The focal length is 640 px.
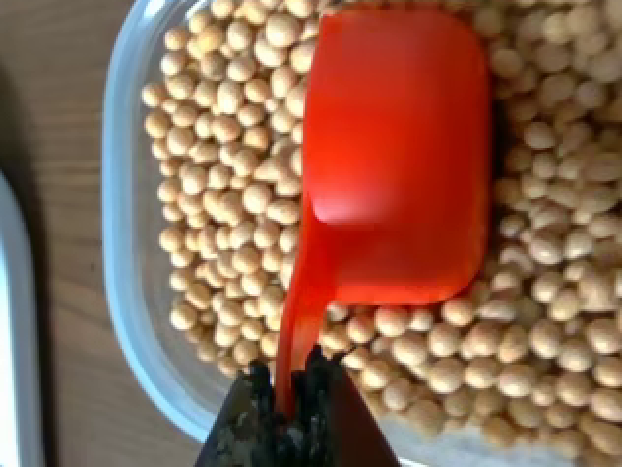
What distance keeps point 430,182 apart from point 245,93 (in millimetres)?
57

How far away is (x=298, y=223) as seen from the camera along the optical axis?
14.8 centimetres

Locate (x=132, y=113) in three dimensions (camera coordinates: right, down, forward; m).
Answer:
(-0.044, -0.030, 0.155)

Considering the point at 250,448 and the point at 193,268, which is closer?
the point at 250,448

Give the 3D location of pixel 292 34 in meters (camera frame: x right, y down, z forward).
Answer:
(-0.004, -0.044, 0.140)

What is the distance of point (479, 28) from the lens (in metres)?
0.125

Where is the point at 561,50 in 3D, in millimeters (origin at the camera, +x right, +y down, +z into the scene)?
(47, -34, 120)

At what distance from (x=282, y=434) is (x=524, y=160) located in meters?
0.073

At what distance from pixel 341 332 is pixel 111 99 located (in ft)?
0.259

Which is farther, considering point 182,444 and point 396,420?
point 182,444

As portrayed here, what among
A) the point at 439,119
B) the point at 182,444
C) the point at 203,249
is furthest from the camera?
the point at 182,444

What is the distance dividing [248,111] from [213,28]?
2.1 cm

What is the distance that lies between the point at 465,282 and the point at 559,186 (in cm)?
2.5

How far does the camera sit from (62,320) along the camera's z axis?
29.5cm

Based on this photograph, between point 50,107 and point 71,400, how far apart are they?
13.7cm

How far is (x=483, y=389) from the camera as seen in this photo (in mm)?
132

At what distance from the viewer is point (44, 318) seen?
0.303 meters

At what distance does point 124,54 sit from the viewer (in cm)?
15.0

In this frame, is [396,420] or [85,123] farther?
[85,123]

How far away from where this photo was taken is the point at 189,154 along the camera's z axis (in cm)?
15.7

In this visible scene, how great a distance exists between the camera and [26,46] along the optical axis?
0.290 metres

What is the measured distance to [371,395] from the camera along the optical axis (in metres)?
0.142

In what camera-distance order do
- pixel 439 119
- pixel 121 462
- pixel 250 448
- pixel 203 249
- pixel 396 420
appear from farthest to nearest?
pixel 121 462
pixel 203 249
pixel 396 420
pixel 439 119
pixel 250 448
